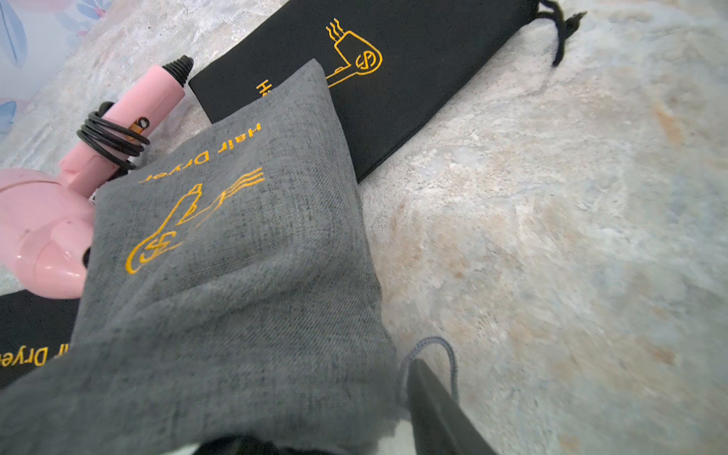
**Question:** How far away is the grey pouch at (266, 250) from the hand's fingertips?
**Answer:** about 5.3 centimetres

